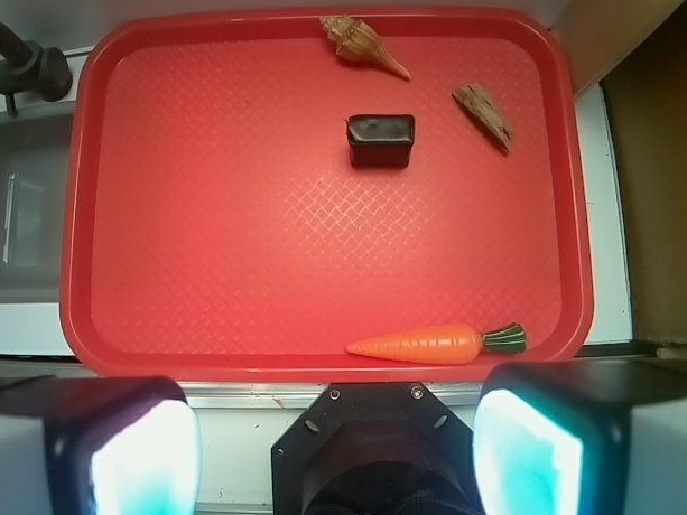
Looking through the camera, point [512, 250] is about 12.4 inches away.
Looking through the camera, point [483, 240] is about 12.4 inches away.
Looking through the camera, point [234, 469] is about 11.5 inches away.
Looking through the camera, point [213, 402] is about 11.7 inches away.
